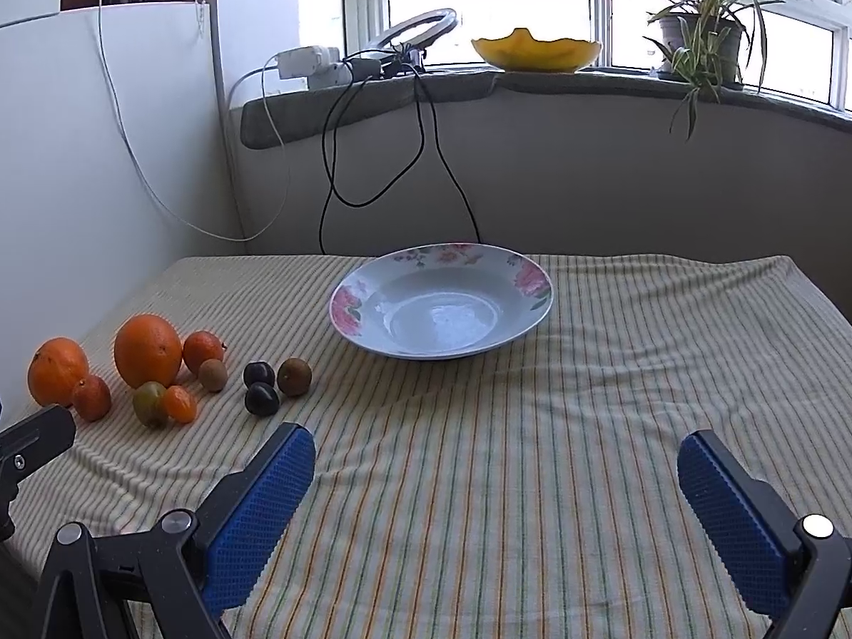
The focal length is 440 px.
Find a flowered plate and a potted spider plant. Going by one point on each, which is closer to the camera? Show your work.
Flowered plate: pixel (432, 301), depth ≈ 38.0 cm
Potted spider plant: pixel (702, 27), depth ≈ 42.6 cm
Depths: 38.0 < 42.6
Closer to the camera: flowered plate
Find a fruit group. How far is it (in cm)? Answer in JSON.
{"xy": [147, 346], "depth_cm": 26.0}
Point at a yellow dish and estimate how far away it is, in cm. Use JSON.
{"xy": [516, 53], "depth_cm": 52.6}
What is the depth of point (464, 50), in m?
1.196
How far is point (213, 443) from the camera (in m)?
0.240
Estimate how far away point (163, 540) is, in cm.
5.3
